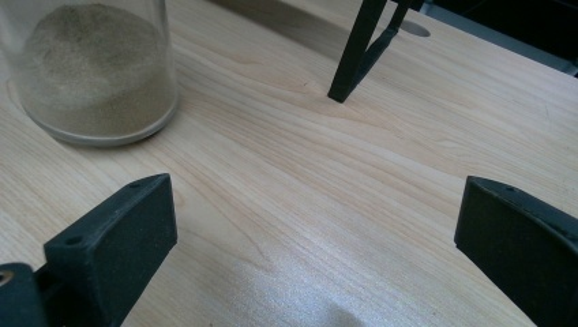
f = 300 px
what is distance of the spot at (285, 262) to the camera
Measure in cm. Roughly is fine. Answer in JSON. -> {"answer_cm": 14}
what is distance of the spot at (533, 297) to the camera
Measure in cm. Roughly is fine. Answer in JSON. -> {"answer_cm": 7}
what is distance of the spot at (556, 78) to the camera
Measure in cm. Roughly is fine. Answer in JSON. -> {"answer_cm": 41}
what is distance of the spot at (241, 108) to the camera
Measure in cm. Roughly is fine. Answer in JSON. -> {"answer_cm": 21}
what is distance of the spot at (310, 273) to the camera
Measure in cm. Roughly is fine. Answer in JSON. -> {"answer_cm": 14}
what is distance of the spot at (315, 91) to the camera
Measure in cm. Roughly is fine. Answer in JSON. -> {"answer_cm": 24}
